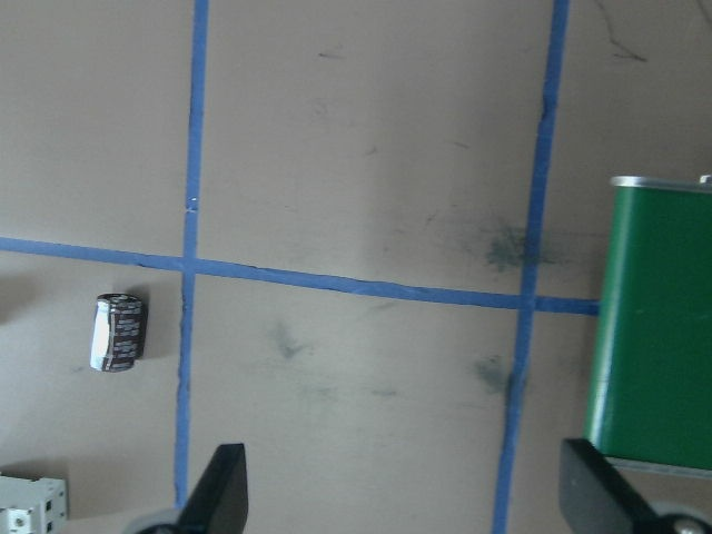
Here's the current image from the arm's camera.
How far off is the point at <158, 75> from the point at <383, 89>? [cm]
16.0
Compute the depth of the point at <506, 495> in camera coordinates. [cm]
36.9
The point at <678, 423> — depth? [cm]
28.0
